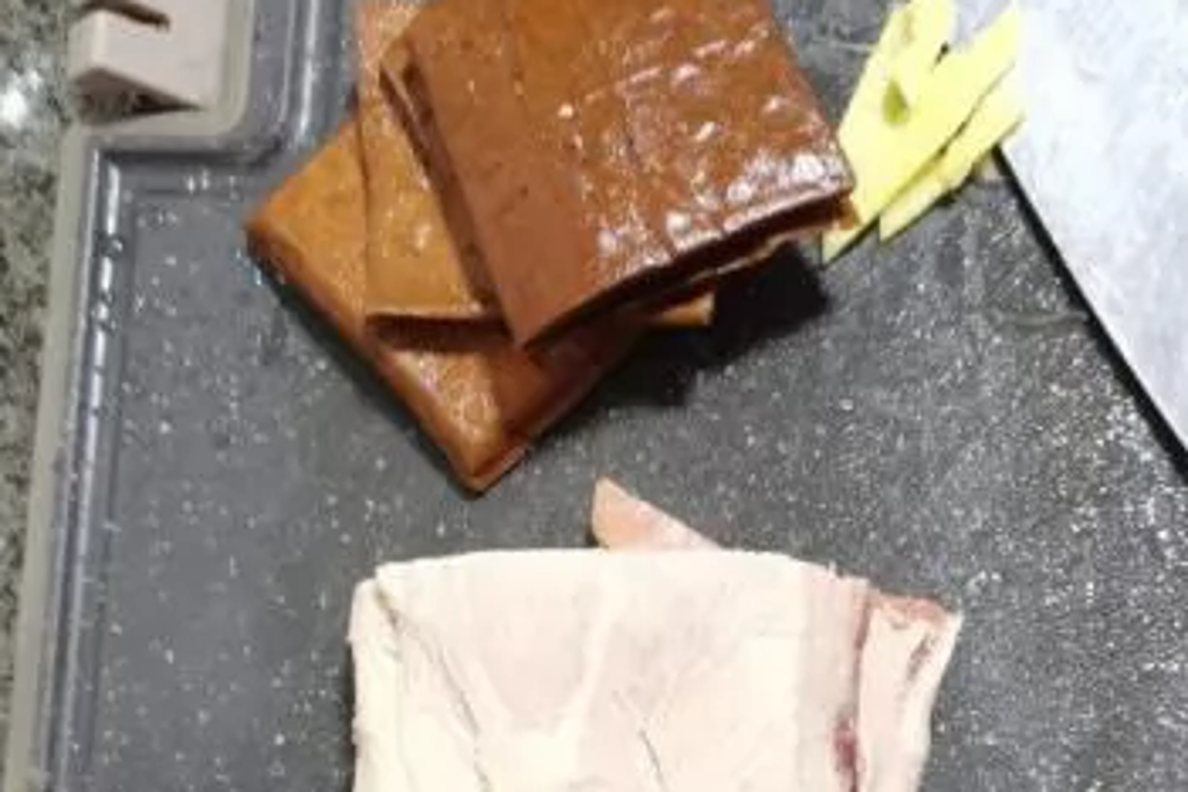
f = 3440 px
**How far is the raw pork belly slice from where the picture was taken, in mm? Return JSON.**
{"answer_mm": 631}

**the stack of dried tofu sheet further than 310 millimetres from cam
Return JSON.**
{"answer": true}

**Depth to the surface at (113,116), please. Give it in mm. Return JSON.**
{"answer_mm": 691}

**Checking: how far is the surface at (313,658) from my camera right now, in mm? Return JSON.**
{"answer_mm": 677}

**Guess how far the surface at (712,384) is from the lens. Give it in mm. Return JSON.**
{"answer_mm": 672}

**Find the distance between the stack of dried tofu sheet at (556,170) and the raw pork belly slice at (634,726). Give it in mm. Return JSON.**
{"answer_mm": 102}

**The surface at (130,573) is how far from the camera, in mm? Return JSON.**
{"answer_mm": 682}

